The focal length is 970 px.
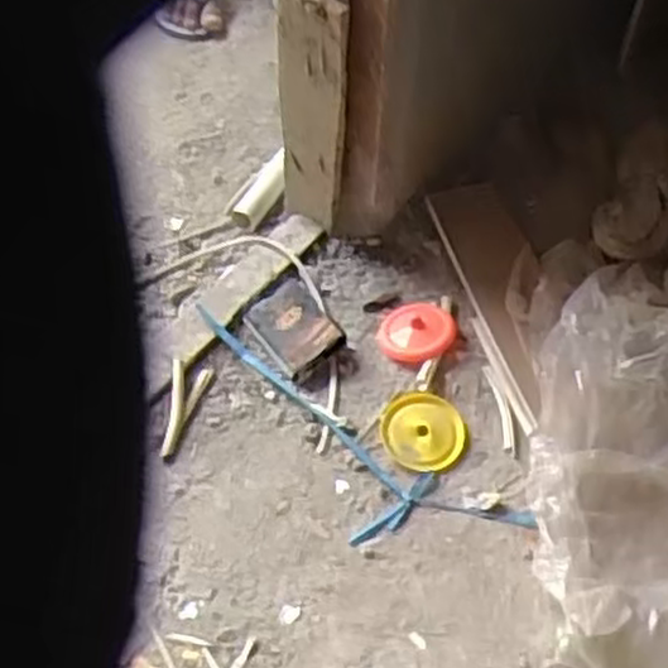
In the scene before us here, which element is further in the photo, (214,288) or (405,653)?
(214,288)

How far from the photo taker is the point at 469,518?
2.954ft

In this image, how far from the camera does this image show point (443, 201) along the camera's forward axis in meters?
1.108

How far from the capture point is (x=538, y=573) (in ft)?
2.689

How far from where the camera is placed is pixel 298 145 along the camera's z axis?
103.0 centimetres

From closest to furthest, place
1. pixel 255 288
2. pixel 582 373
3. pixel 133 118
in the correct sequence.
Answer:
1. pixel 582 373
2. pixel 255 288
3. pixel 133 118

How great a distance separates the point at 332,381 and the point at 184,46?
0.605 meters

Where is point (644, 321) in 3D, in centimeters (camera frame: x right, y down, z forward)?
(28.6, -1.2, 88.9)

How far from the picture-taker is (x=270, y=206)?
1103mm

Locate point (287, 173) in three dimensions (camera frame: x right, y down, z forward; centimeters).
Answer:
(-5.1, -17.5, 107.4)

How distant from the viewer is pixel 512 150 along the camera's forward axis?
110.9 cm

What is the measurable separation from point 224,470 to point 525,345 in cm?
33.6

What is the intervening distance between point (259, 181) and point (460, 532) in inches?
18.57

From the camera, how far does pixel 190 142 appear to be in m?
1.241

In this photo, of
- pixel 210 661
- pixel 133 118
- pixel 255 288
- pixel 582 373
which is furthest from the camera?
pixel 133 118

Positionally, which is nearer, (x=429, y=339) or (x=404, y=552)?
(x=404, y=552)

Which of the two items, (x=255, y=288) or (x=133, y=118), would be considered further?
(x=133, y=118)

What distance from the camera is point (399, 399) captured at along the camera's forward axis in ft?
3.163

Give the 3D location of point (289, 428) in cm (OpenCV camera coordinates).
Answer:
(-4.3, 9.3, 95.1)

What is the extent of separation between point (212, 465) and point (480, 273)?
1.179 feet

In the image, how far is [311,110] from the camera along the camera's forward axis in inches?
38.47

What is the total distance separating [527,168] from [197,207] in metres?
0.393

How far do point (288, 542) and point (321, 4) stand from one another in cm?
48.2
